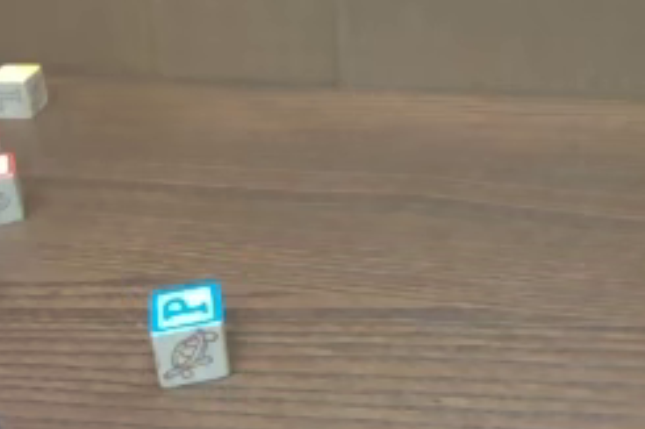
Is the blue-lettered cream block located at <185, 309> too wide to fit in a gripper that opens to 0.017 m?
yes
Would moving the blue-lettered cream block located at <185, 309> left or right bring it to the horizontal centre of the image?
right
